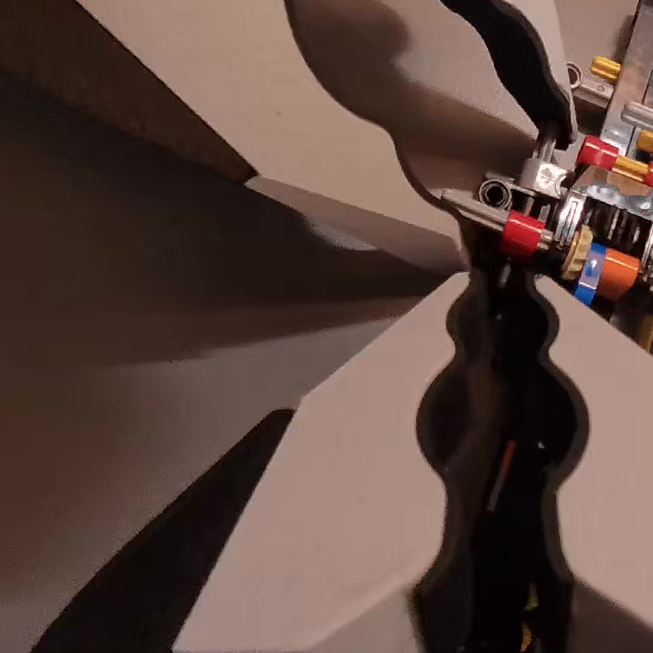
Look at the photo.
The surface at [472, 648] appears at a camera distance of 5.1in.
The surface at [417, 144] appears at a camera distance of 6.7in.
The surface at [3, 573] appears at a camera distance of 6.2in.
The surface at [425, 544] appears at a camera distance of 2.9in.
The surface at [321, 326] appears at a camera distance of 6.5in.
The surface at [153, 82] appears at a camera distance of 4.2in.
